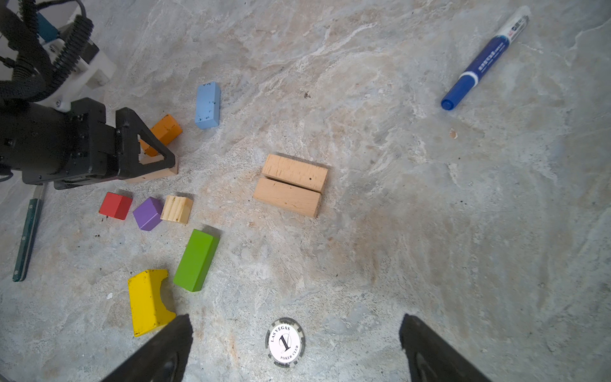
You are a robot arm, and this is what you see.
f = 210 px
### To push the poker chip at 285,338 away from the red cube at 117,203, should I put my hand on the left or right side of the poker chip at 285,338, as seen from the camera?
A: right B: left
B

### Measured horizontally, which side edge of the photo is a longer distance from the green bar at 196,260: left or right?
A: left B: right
B

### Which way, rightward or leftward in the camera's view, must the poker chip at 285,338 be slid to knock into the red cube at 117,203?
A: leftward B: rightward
A

